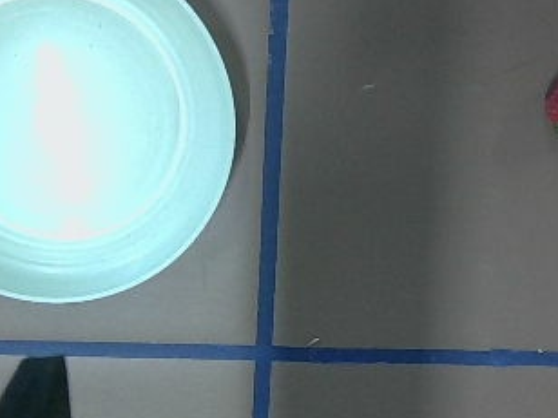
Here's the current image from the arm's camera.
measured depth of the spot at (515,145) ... 0.478 metres.
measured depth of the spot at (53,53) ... 0.444 metres.
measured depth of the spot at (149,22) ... 0.437 metres.
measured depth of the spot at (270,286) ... 0.498 metres.
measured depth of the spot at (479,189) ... 0.485 metres.
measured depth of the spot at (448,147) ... 0.477 metres.
